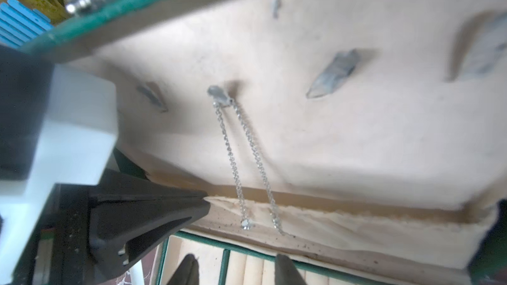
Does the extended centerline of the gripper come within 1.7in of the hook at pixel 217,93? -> No.
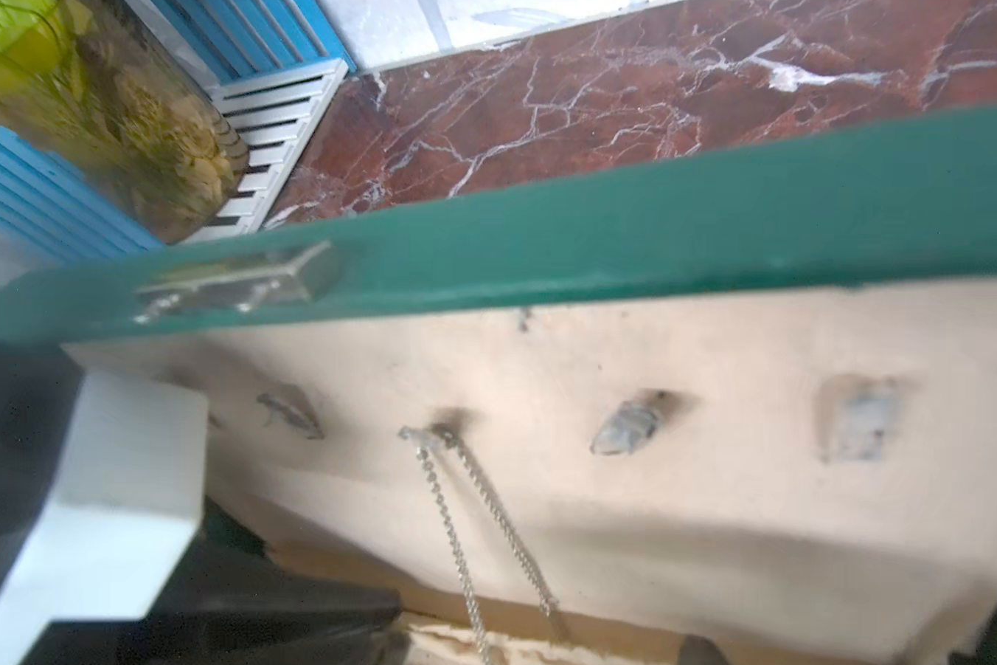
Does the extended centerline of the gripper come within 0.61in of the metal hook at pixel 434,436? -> No.
